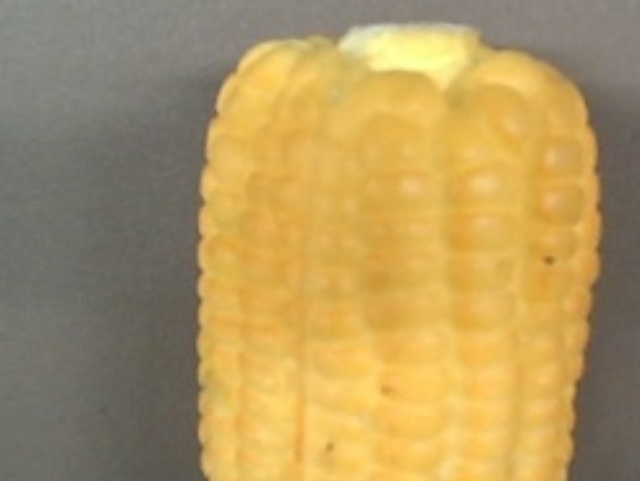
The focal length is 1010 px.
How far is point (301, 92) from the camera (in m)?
0.113
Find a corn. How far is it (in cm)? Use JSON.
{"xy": [400, 194], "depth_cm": 11.0}
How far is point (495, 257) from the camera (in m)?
0.113
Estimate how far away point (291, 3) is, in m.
0.150
